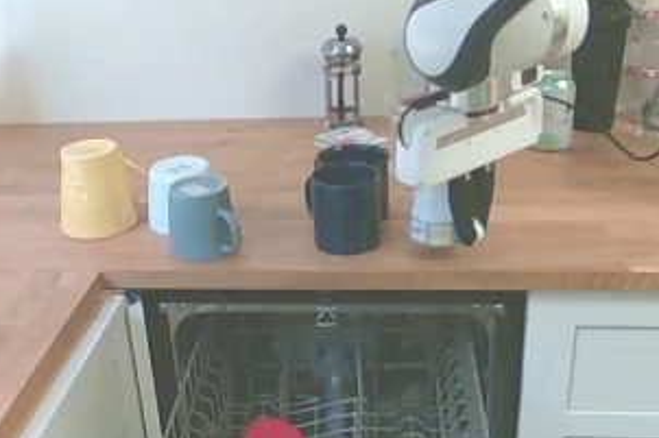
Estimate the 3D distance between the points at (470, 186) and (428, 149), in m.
0.09
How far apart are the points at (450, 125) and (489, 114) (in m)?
0.05
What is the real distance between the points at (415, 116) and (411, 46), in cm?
12.2
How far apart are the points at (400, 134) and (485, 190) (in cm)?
15.2
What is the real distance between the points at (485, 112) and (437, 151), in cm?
6.9
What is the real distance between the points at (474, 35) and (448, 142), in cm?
20.1
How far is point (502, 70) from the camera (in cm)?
79.6
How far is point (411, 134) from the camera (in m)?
0.91
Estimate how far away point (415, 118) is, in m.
0.91
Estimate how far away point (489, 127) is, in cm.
96.0
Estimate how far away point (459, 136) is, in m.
0.94
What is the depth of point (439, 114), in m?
0.92
